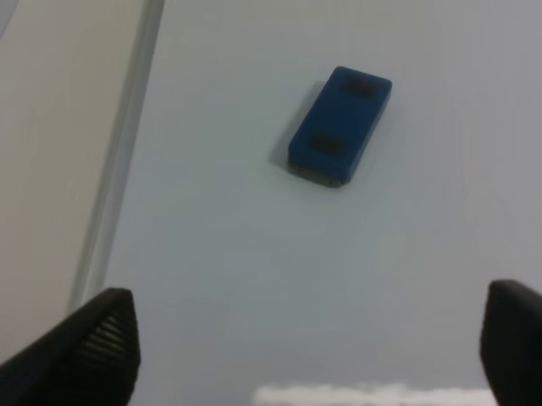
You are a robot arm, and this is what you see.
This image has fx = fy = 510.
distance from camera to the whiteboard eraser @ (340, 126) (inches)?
Maybe 15.4 inches.

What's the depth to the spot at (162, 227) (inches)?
About 15.0 inches from the camera.

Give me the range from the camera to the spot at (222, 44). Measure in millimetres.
I'd estimate 485 millimetres.

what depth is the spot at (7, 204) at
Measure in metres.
About 0.396 metres from the camera.

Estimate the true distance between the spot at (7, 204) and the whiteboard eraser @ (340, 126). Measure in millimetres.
I get 262 millimetres.

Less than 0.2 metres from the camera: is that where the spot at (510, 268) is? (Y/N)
N

